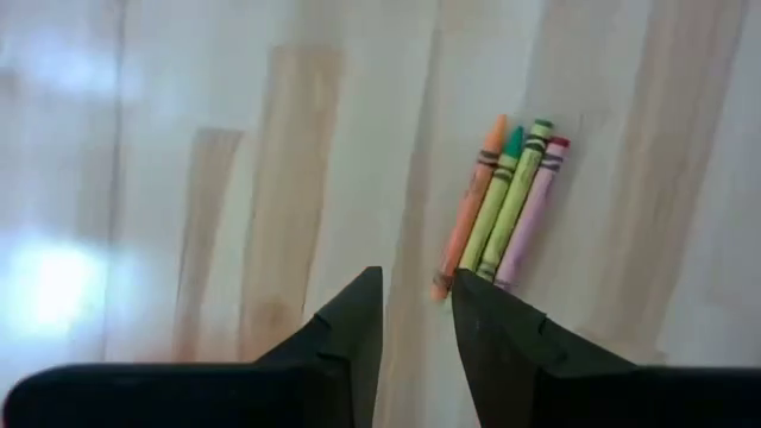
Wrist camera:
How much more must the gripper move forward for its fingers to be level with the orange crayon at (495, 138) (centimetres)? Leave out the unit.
8.1
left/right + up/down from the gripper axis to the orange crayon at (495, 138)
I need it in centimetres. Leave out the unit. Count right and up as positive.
[4.0, 2.9]
